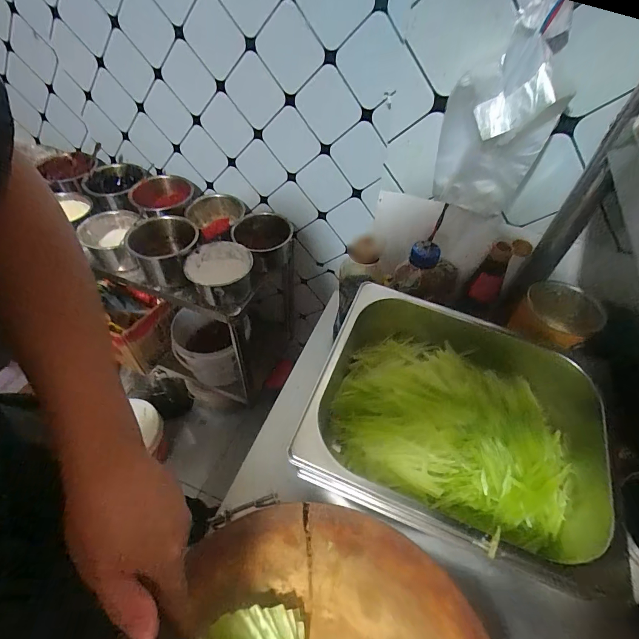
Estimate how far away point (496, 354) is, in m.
0.40
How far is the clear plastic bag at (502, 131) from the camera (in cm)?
43.8
